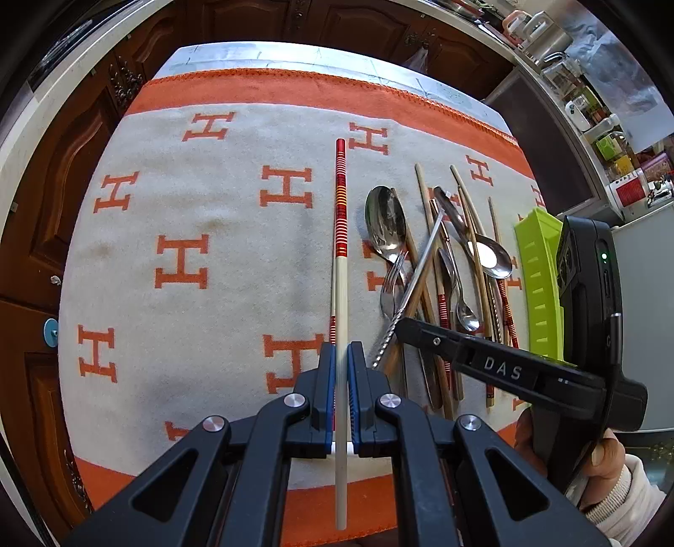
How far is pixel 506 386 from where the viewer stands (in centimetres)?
9.4

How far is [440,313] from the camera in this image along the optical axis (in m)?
0.22

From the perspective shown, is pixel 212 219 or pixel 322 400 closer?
pixel 322 400

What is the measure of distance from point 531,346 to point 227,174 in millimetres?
388

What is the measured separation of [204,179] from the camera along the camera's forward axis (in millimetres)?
196

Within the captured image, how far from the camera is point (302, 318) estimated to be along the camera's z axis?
7.61 inches

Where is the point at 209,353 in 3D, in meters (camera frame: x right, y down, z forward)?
(-0.092, 0.049, 0.169)

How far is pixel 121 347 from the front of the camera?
0.486ft

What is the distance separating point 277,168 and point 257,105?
0.10 m

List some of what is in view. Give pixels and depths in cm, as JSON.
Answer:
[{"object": "lime green tray", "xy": [541, 286], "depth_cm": 24.4}]

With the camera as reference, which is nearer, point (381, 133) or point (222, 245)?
point (222, 245)

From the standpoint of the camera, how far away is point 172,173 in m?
0.19

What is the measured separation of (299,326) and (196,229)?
4.51 inches

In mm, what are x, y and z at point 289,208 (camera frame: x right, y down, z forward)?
(-39, -66, 210)

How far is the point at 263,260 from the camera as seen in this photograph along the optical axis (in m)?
0.20

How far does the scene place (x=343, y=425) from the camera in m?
0.12

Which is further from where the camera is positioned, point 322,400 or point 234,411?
point 234,411

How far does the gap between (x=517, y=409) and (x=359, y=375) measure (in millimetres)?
278
